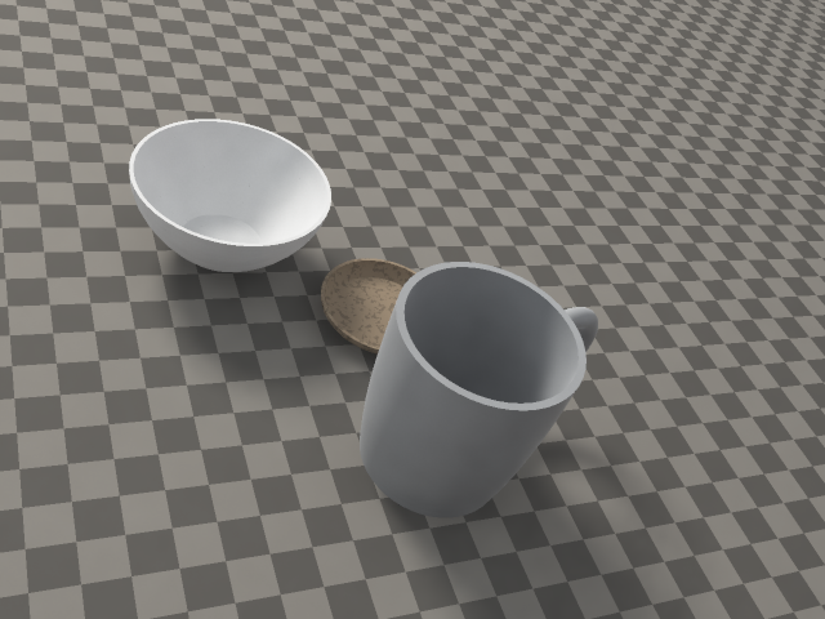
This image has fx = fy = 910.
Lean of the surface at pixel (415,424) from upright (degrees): 2
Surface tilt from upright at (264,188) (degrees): 38
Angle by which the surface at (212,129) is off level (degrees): 80
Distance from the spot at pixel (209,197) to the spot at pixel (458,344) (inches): 6
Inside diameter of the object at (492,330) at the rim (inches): 3
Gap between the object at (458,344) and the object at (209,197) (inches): 3
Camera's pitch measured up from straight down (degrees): 48
